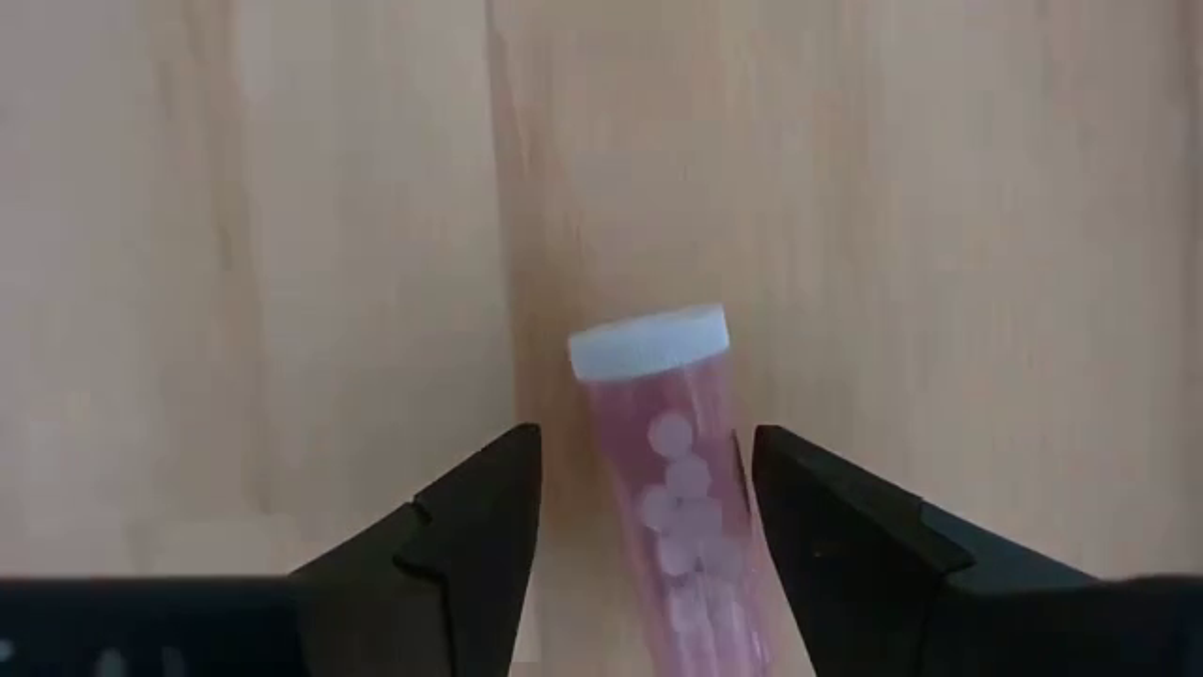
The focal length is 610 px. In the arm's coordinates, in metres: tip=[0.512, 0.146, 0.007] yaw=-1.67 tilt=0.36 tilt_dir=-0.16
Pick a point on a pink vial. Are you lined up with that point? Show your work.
Pink vial: pixel (670, 518)
Where the gripper would land: (660, 445)
Error right in the picture ≈ 0.002 m
Error up in the picture ≈ -0.013 m
Picture right, in the arm's axes = (cos(yaw), sin(yaw)) = (cos(-1.67), sin(-1.67)) = (-0.099, -0.995)
Picture up, in the arm's axes = (-sin(yaw), cos(yaw)) = (0.995, -0.099)
Move = error right × picture right + error up × picture up = 0.002 × (-0.099, -0.995) + (-0.013) × (0.995, -0.099) = (-0.013, -0.001) m
New position = tip + move = (0.512, 0.146) + (-0.013, -0.001) = (0.499, 0.145) m
Distance to move = √((-0.013)² + (-0.001)²) = 0.013 m
Lined up (within 0.02 m)? 0.013 < 0.02, so yes
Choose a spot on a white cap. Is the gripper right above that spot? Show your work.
White cap: pixel (647, 343)
Where the gripper would land: (660, 445)
Error right in the picture ≈ -0.003 m
Error up in the picture ≈ 0.019 m
Picture right, in the arm's axes = (cos(yaw), sin(yaw)) = (cos(-1.67), sin(-1.67)) = (-0.099, -0.995)
Picture up, in the arm's axes = (-sin(yaw), cos(yaw)) = (0.995, -0.099)
Move = error right × picture right + error up × picture up = -0.003 × (-0.099, -0.995) + 0.019 × (0.995, -0.099) = (0.019, 0.001) m
New position = tip + move = (0.512, 0.146) + (0.019, 0.001) = (0.531, 0.147) m
Distance to move = √(0.019² + 0.001²) = 0.019 m
Lined up (within 0.02 m)? 0.019 < 0.02, so yes
